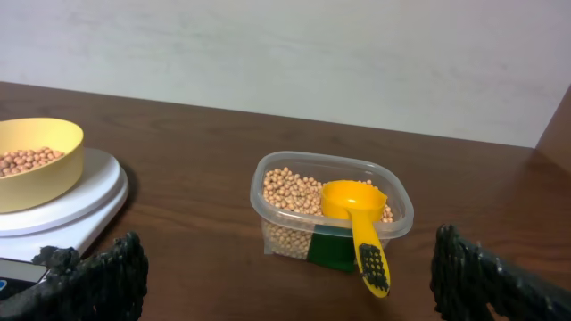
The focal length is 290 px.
Along the gripper's axis, how far is the bowl at column 30, row 187 ahead of the jaws?
Answer: 5.5 inches
Tell me the sideways distance I'd have to cover to line up with the bowl at column 30, row 187.
Answer: left by 8.6 inches
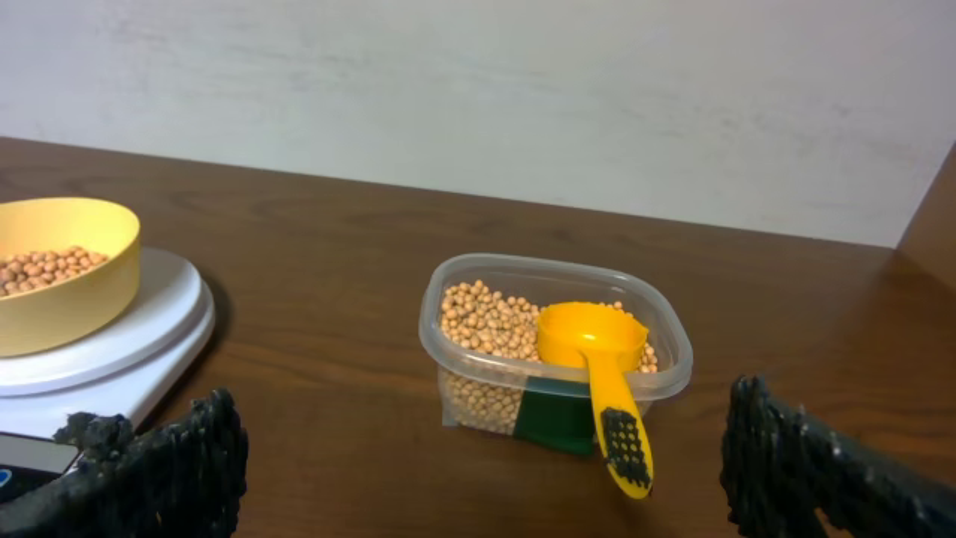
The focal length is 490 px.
Along the gripper's axis, how far is the yellow scoop ahead of the jaws?
Answer: 7.1 inches
Tell me the sideways distance I'd have to cover to line up with the bowl at column 54, row 314.
Answer: left by 8.5 inches
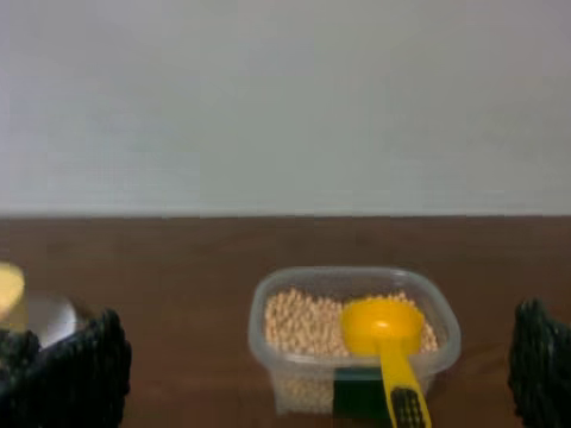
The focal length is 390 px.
Along the gripper's axis, how far is the yellow plastic scoop at column 381, row 321 ahead of the jaws?
Answer: 6.8 inches
Tell me the sideways distance I'd have to cover to line up with the yellow plastic scoop at column 381, row 321.
Answer: right by 2.2 inches
